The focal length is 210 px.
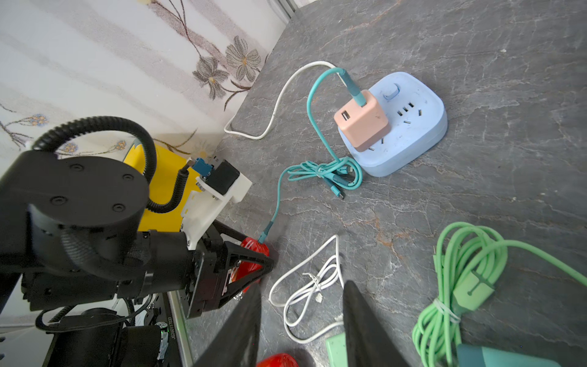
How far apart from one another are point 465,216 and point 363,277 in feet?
0.34

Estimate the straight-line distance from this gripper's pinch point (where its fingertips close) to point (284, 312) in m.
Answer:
0.18

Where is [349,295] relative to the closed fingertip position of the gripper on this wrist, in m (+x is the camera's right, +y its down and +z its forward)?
(0.020, -0.006, -0.011)

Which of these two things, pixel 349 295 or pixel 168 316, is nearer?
pixel 349 295

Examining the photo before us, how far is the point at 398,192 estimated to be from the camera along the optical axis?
0.22 m

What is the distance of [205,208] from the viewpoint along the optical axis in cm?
22.3

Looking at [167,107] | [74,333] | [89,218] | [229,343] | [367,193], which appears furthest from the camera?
[167,107]

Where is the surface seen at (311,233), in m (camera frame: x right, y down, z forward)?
(0.018, 0.067, 0.267)

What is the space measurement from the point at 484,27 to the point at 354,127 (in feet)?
0.62

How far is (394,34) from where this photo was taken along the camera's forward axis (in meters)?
0.31

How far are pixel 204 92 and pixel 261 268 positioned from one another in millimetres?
501

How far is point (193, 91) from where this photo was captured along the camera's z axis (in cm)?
55.9

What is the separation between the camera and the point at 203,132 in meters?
0.61

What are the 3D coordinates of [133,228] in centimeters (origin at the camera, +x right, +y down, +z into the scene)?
(-11.9, 3.5, 15.0)

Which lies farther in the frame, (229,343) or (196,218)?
(196,218)

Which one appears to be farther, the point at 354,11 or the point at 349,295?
the point at 354,11

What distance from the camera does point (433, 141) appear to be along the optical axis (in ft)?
0.67

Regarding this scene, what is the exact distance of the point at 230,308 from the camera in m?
0.31

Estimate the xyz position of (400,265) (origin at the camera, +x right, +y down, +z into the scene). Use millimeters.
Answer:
(95, 76, 191)

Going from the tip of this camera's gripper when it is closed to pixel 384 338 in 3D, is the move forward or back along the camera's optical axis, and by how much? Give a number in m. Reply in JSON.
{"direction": "back", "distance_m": 0.031}

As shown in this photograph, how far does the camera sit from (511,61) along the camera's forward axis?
0.20 meters

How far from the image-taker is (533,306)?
136mm

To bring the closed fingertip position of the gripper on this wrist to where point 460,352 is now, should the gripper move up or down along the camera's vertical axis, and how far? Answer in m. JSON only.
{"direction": "down", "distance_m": 0.051}

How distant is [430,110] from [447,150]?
0.04m

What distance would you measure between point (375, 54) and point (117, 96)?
1.817 ft

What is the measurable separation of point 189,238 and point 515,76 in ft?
1.15

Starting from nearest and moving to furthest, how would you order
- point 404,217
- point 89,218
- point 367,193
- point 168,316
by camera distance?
point 89,218 → point 404,217 → point 367,193 → point 168,316
